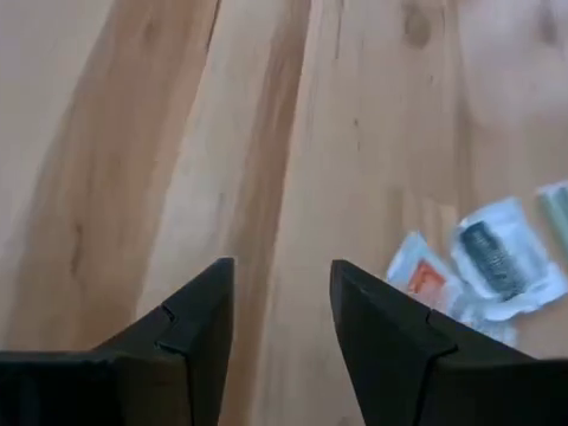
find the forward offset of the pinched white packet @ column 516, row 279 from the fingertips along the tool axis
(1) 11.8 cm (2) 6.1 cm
(2) 6.1 cm
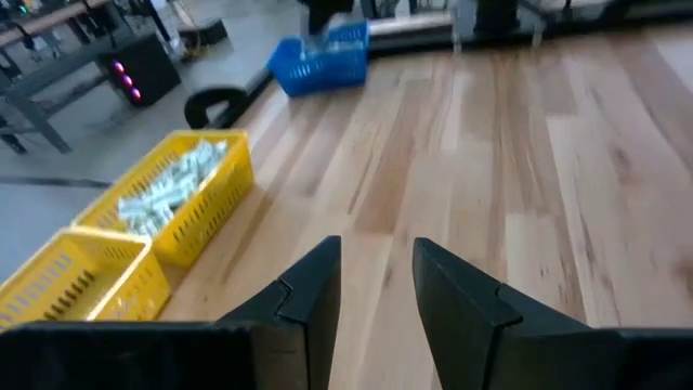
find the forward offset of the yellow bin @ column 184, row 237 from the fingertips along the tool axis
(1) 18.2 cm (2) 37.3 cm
(1) 18.2 cm
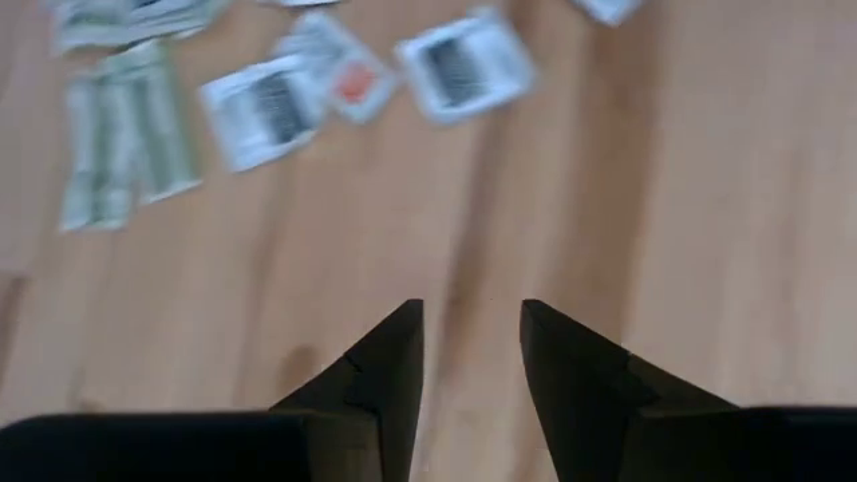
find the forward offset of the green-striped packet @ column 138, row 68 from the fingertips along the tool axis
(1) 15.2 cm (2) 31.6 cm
(1) 15.2 cm
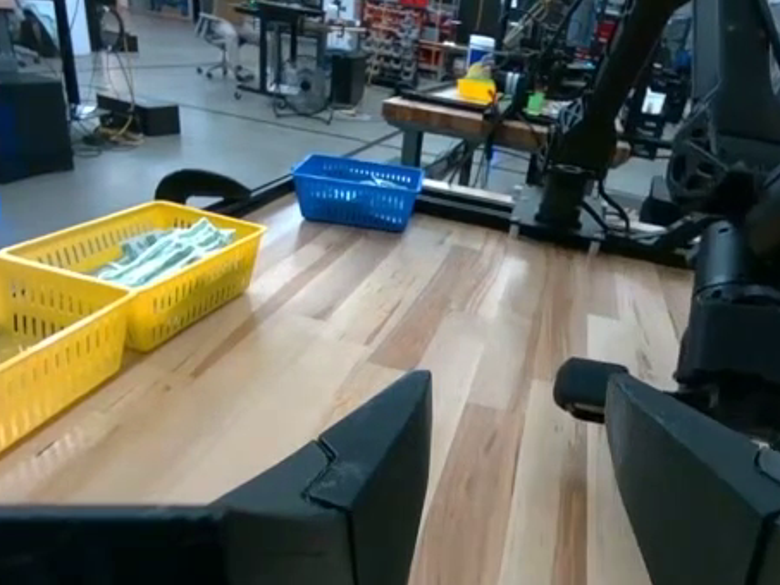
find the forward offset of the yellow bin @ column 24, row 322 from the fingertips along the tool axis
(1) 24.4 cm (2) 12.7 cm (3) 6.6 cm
(1) 24.4 cm
